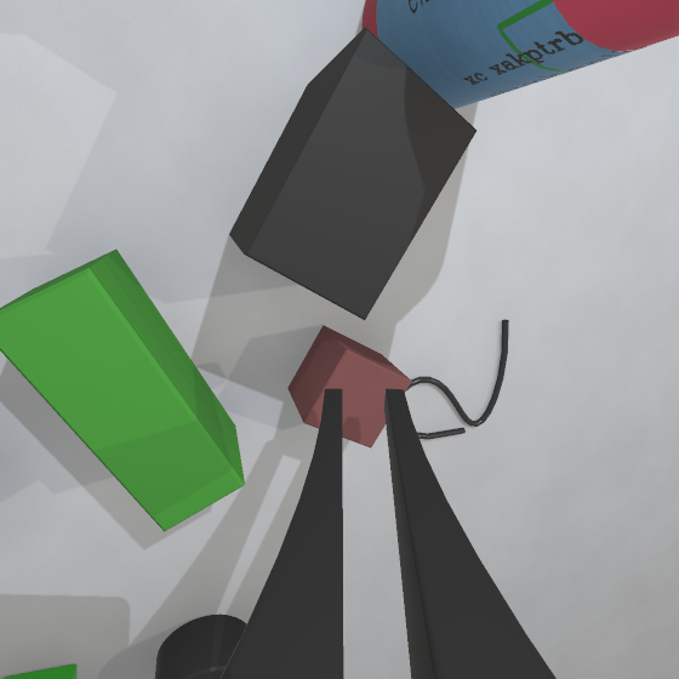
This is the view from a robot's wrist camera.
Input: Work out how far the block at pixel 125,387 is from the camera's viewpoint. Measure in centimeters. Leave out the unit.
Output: 13
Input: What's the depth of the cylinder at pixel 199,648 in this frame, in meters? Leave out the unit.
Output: 0.22
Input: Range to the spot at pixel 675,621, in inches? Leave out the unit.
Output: 17
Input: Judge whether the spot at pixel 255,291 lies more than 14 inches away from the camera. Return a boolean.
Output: False
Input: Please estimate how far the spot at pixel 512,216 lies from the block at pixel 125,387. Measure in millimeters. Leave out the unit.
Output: 194
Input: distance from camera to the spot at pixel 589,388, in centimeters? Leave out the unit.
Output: 27
